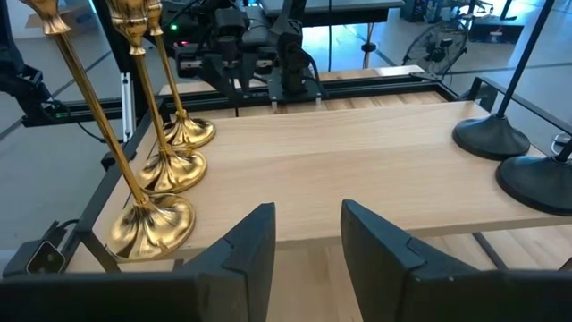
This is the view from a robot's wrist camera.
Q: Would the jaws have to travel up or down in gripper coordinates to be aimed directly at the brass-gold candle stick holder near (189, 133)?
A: down
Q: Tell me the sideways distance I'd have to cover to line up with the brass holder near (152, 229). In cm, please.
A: left: 11.0 centimeters
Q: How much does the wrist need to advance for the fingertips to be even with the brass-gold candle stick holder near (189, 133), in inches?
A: 8.5 inches
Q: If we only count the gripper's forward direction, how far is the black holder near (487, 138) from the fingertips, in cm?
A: 18.5 centimeters
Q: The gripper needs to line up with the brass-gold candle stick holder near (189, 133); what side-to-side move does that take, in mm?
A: left: 115 millimeters
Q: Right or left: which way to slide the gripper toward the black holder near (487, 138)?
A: right
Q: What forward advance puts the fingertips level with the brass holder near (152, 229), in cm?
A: 9.1 centimeters
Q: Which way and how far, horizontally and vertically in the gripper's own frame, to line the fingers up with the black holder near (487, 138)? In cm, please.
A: right: 19.5 centimeters / down: 2.3 centimeters
